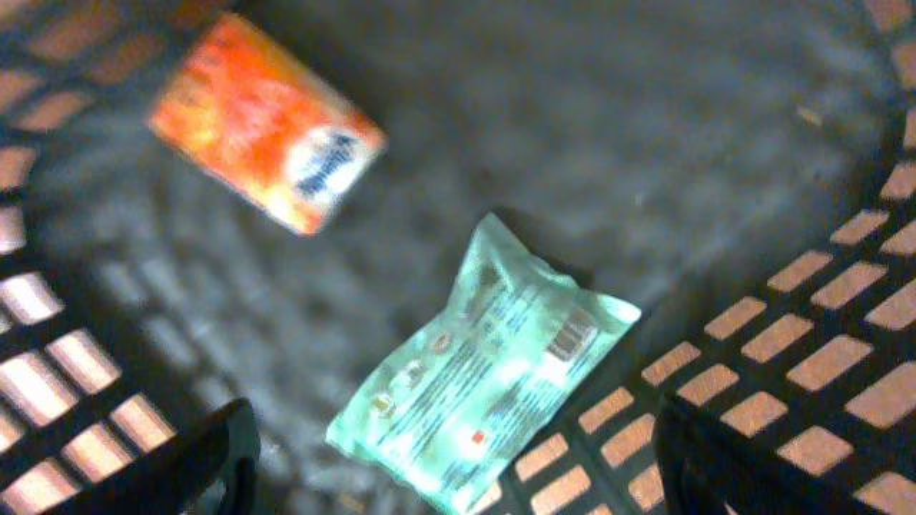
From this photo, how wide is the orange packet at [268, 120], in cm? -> 7.6 cm.
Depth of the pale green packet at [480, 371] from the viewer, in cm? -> 20.0 cm.
